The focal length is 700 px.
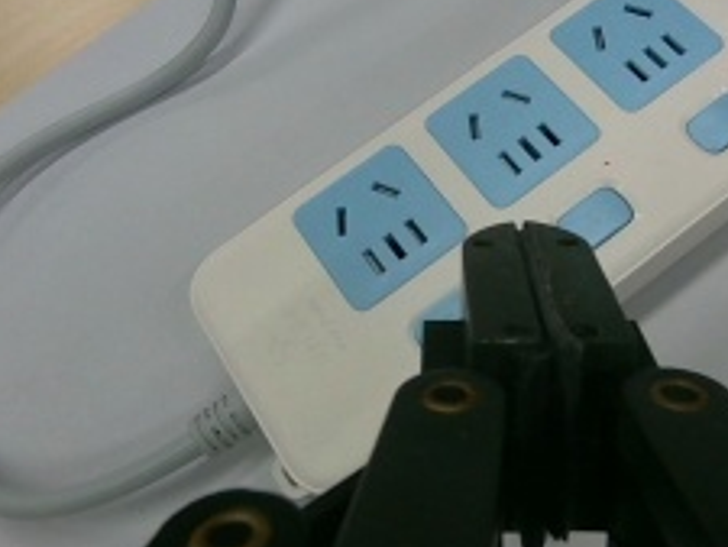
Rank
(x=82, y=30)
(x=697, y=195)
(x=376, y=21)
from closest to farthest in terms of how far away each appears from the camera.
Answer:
(x=697, y=195), (x=376, y=21), (x=82, y=30)

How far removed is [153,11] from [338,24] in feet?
0.23

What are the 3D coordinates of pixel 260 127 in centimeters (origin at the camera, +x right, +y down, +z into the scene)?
(-3.3, -4.8, 23.6)

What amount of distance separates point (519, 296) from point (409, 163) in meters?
0.10

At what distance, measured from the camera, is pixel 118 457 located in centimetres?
20.9

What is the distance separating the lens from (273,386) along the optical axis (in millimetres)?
172

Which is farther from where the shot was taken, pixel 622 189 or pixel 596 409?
pixel 622 189

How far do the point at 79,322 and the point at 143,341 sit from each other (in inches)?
0.92

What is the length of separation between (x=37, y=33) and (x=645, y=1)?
24.6 centimetres

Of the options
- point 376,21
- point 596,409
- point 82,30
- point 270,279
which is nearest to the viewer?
point 596,409

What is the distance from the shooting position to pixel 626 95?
173mm

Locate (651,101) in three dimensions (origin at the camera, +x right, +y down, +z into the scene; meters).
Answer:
(0.074, -0.044, 0.170)

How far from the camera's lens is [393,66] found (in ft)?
0.76

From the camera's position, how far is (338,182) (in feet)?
0.61

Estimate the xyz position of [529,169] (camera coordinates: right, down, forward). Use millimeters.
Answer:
(42, -26, 172)

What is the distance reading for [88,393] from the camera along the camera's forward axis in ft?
0.71

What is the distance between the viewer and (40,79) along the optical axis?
0.27 m

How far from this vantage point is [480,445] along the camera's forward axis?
0.218 ft

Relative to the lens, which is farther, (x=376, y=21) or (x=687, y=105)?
(x=376, y=21)

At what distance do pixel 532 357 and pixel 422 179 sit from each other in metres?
0.10

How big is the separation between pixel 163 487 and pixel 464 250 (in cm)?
12.8

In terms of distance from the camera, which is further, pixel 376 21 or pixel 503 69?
pixel 376 21

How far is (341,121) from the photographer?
22.9 centimetres
